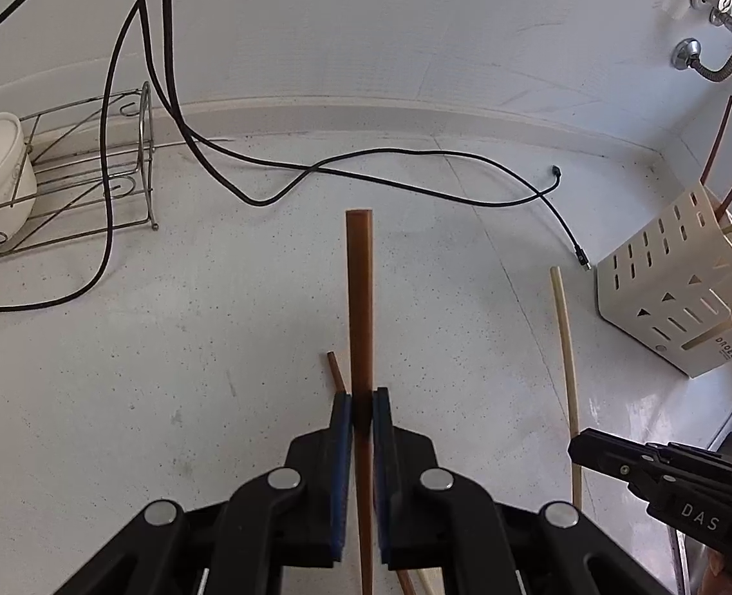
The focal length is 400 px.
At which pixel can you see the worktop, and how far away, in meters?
(179, 360), 0.241 meters

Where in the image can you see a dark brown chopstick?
(359, 289)

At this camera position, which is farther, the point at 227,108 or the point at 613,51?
the point at 613,51

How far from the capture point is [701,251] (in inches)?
9.83

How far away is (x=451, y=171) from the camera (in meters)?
0.401

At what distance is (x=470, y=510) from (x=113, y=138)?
14.85 inches

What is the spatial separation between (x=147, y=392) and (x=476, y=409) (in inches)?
9.30

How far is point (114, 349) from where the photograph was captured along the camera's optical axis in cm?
23.0

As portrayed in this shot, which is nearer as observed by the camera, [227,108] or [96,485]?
[96,485]

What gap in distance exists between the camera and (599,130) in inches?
19.99

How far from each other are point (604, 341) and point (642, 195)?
37.8 centimetres

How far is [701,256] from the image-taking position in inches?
9.94

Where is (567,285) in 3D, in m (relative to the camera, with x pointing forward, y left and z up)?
(0.375, -0.210, 0.013)

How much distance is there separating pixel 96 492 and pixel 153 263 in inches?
6.63

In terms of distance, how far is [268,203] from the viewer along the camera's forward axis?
1.042 feet

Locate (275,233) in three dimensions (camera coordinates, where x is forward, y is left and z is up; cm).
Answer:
(30.6, 7.1, 5.1)

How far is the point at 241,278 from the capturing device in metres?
0.281

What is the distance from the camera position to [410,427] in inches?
10.45

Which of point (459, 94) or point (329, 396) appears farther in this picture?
point (459, 94)
